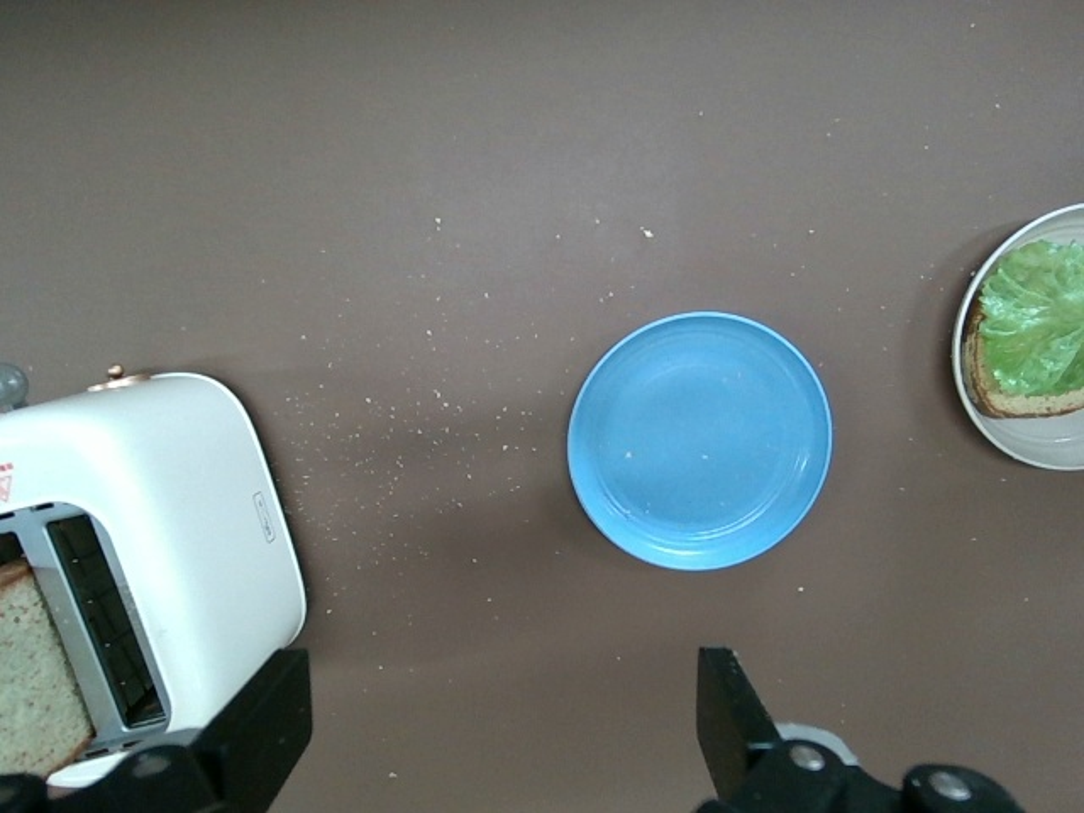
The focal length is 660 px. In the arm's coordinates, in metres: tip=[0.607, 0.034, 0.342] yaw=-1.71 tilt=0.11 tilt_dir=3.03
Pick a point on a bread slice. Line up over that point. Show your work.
Bread slice: at (34, 669)
Spot straight below the gripper: (532, 406)
Gap right in the picture ≈ -0.267 m
Gap up in the picture ≈ -0.106 m
Picture right, in the arm's axes = (cos(yaw), sin(yaw)) = (cos(-1.71), sin(-1.71)) = (-0.139, -0.990)
Picture up, in the arm's axes = (-sin(yaw), cos(yaw)) = (0.990, -0.139)
Move = gap right × picture right + gap up × picture up = -0.267 × (-0.139, -0.990) + (-0.106) × (0.990, -0.139) = (-0.068, 0.279) m
Target = tip + move = (0.607, 0.034) + (-0.068, 0.279) = (0.539, 0.313) m
Length of the move = √((-0.068)² + 0.279²) = 0.287 m
Lined up to begin with (within 0.02 m)? 0.287 ≥ 0.02, so no
